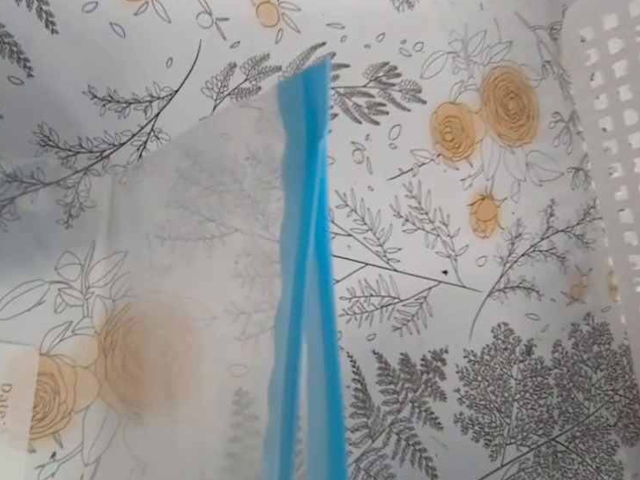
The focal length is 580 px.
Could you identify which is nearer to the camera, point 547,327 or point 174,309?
point 174,309

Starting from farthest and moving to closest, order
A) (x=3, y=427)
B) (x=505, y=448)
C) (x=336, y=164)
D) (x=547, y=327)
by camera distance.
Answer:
(x=547, y=327) → (x=505, y=448) → (x=336, y=164) → (x=3, y=427)

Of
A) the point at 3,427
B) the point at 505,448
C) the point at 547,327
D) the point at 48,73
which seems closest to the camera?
the point at 3,427

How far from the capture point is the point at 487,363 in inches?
11.36

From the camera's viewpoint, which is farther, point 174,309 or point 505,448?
point 505,448

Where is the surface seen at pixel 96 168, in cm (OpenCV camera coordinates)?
(-7.9, -2.4, 19.4)

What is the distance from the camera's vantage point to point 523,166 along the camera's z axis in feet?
1.039

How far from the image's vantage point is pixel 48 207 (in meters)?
0.183

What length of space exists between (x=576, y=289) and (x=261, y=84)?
0.190 metres

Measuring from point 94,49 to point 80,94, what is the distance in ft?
0.056

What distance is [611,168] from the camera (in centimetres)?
32.7

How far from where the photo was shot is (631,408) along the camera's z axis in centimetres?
34.1

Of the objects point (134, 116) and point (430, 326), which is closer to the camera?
point (134, 116)

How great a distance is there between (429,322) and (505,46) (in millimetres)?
138

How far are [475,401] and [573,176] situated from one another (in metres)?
0.125

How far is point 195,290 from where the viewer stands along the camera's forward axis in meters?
0.211

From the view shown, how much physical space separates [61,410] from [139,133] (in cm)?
9.5

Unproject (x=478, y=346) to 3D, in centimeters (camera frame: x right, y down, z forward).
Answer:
(6.7, 4.5, 28.7)

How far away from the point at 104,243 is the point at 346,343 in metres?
0.107

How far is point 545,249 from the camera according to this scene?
0.318m

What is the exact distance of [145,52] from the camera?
209mm

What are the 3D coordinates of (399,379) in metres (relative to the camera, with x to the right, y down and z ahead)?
(0.030, 0.055, 0.260)

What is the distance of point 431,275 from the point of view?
0.276 meters
